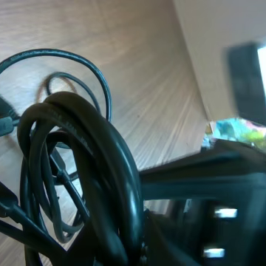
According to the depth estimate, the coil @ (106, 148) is 7 centimeters from the camera.
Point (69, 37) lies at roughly 33 centimeters from the camera.
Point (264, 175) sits 10 centimeters from the camera.
